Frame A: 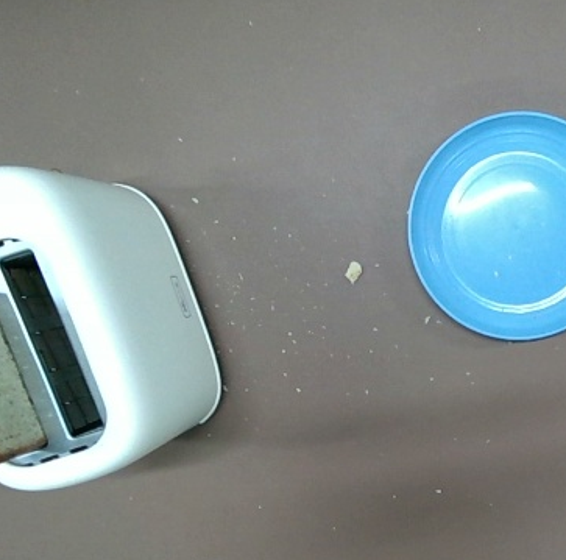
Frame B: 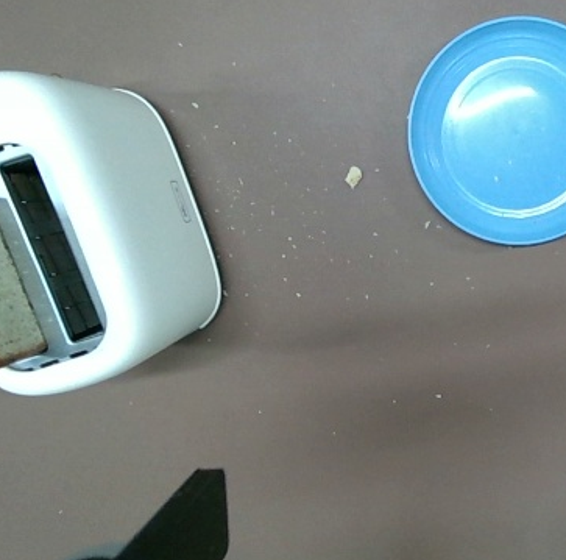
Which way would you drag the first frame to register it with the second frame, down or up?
up

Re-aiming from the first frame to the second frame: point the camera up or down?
down

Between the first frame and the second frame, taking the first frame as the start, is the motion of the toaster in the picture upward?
yes

